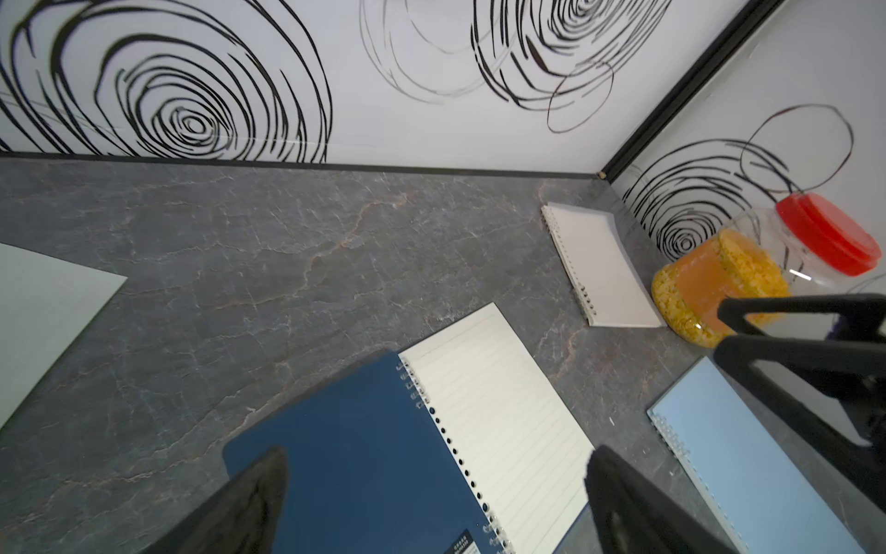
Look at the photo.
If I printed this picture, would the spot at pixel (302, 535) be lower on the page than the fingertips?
Yes.
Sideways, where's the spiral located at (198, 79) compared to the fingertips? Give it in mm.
It comes to 252 millimeters to the left.
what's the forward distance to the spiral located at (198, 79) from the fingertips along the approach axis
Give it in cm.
31.5 centimeters.
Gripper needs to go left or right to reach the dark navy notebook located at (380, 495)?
Should be left.
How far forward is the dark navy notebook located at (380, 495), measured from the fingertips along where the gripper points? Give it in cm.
8.5 centimeters ahead.
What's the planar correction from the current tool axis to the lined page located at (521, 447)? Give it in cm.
In the end effector's frame, pointing the fingers straight at the lined page located at (521, 447) calls for a shift of 8.1 centimeters to the right and 18.8 centimeters down.
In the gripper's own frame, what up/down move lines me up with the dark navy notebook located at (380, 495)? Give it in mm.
The up/down offset of the dark navy notebook located at (380, 495) from the tool axis, in the gripper's own frame, is 167 millimeters down.
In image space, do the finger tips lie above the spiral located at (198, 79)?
No.
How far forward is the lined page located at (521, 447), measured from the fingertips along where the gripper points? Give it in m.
Close to 0.141 meters.
